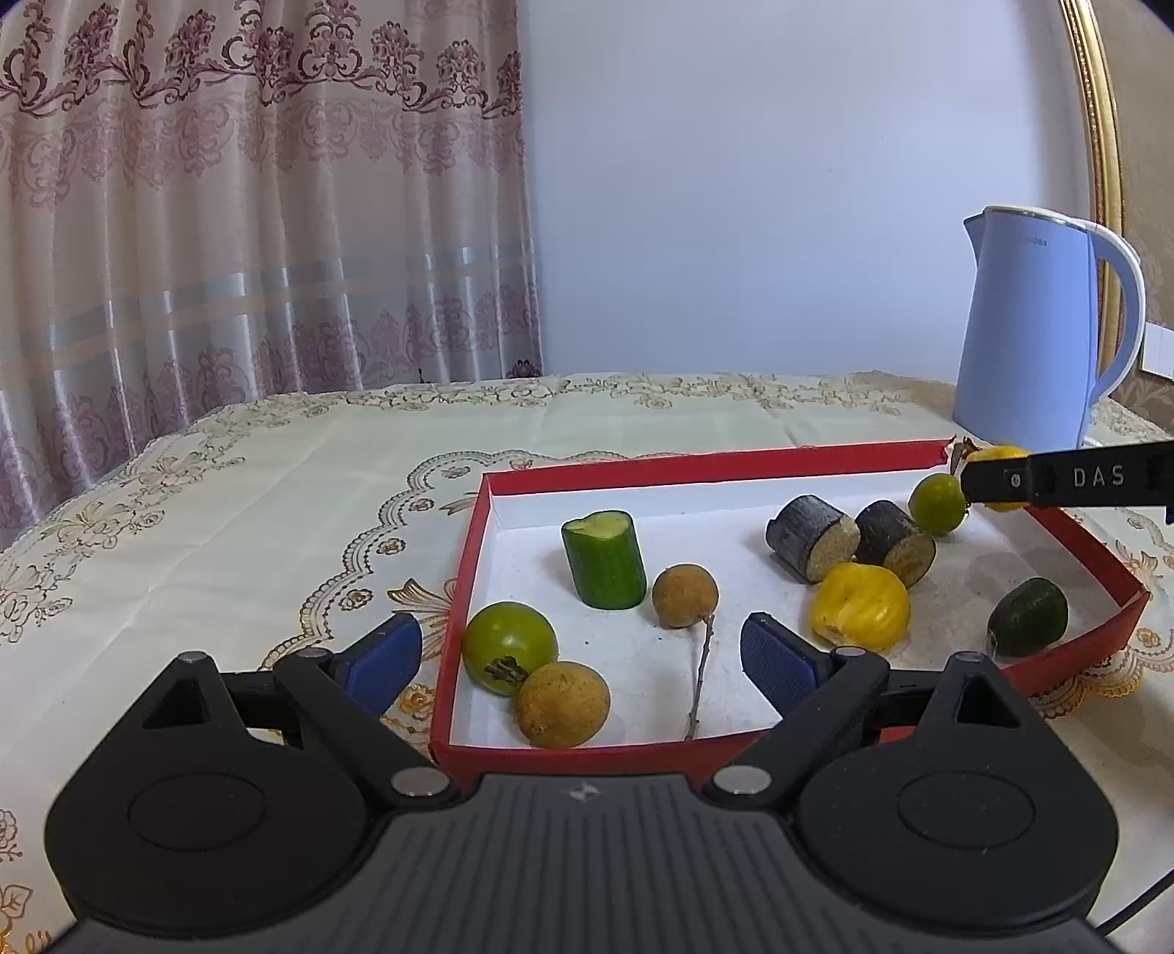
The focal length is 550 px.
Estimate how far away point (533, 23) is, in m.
0.986
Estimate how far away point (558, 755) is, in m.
0.136
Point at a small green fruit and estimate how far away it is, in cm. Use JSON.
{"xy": [1028, 626], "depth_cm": 16.8}
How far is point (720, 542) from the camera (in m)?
0.284
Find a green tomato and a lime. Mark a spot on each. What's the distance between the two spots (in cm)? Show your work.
Green tomato: at (511, 646), depth ≈ 18.1 cm
Lime: at (936, 501), depth ≈ 26.4 cm
Difference across the image ≈ 22.9 cm
Depth difference = 26.4 - 18.1 = 8.3 cm
Straight-line distance = √(difference across the image² + depth difference²) = √(22.9² + 8.3²) = 24.4 cm
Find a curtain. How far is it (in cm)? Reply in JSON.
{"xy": [257, 206], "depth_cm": 70.5}
